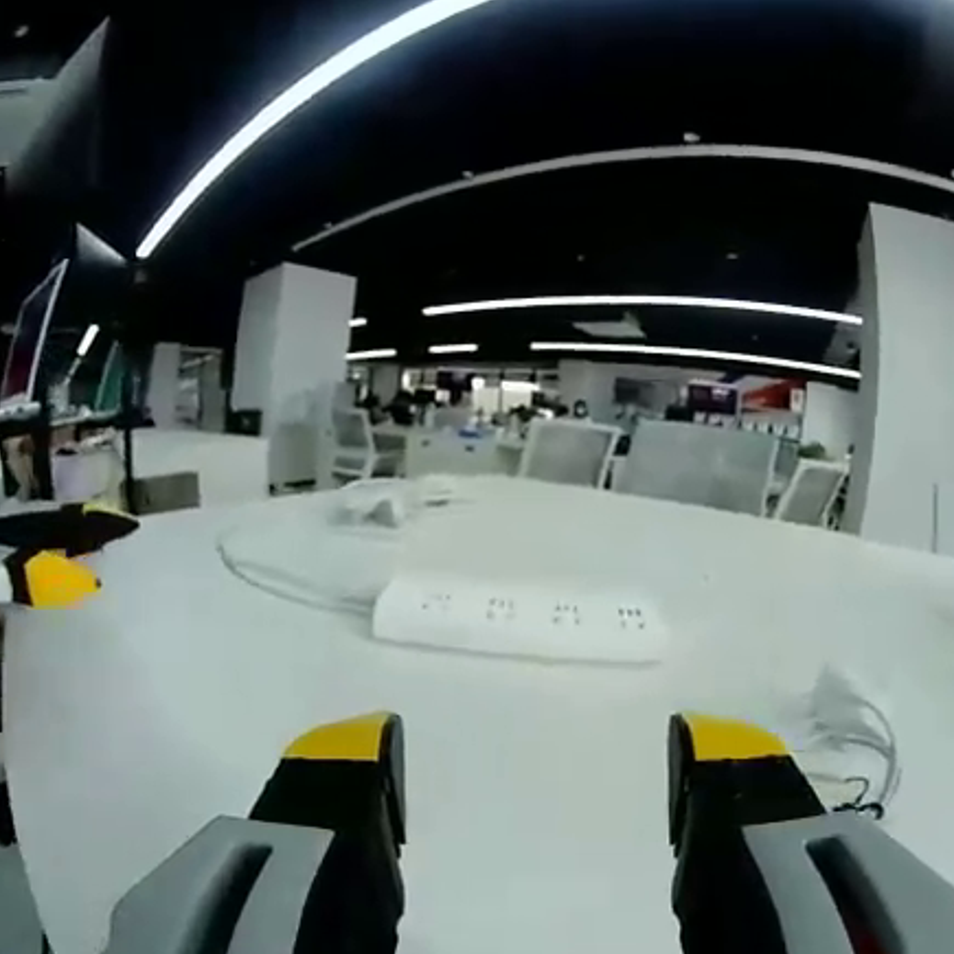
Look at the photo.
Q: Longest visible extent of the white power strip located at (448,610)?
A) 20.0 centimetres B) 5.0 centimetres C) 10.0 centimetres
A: A) 20.0 centimetres
